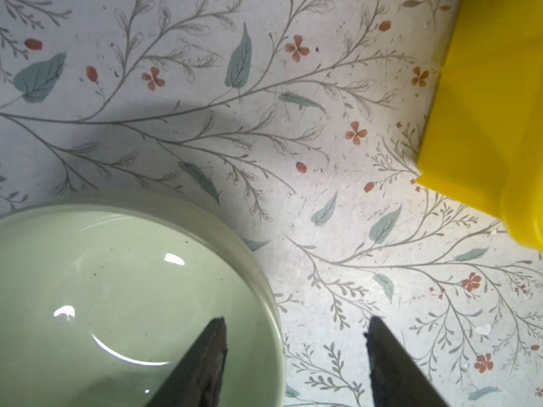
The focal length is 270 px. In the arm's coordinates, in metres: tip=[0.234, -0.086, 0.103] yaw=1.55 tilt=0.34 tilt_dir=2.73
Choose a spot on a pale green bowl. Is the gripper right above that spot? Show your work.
Pale green bowl: at (59, 310)
Spot straight below the gripper: (272, 238)
Error right in the image ≈ -0.128 m
Error up in the image ≈ -0.032 m
Image right, in the arm's axes = (cos(yaw), sin(yaw)) = (cos(1.55), sin(1.55)) = (0.021, 1.000)
Image up, in the arm's axes = (-sin(yaw), cos(yaw)) = (-1.000, 0.021)
Move = error right × image right + error up × image up = -0.128 × (0.021, 1.000) + (-0.032) × (-1.000, 0.021) = (0.029, -0.129) m
New position = tip + move = (0.234, -0.086) + (0.029, -0.129) = (0.263, -0.215) m
Distance to move = √(0.029² + (-0.129)²) = 0.132 m
Lined up (within 0.02 m)? 0.132 ≥ 0.02, so no
